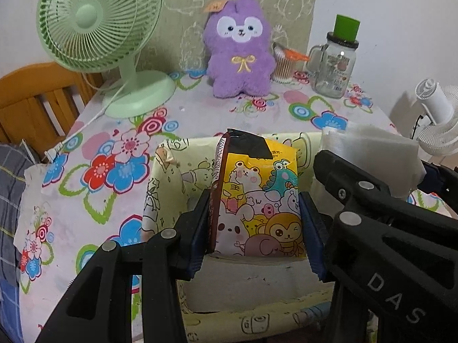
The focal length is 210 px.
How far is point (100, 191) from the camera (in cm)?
22.6
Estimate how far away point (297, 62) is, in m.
0.480
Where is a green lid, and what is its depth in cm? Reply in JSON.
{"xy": [345, 29], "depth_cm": 34.3}
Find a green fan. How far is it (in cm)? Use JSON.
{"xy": [96, 23], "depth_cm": 18.3}
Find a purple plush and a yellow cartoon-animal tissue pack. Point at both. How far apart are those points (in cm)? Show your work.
Purple plush: pixel (237, 32), depth: about 35.6 cm
Yellow cartoon-animal tissue pack: pixel (255, 219), depth: about 9.3 cm
Gap across the image: about 24.7 cm
Depth gap = 35.6 - 9.3 = 26.3 cm
Total distance = sqrt(gap across the image^2 + depth gap^2) = sqrt(24.7^2 + 26.3^2) = 36.1 cm
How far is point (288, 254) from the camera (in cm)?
8.8
